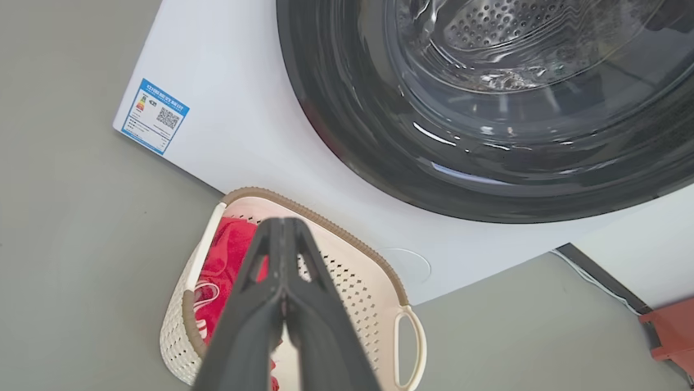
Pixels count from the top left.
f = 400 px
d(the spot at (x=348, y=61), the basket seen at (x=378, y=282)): 12.7 inches.
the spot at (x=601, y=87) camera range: 19.0 inches.
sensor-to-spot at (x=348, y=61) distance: 17.9 inches.
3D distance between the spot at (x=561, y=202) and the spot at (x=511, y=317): 26.8 inches.
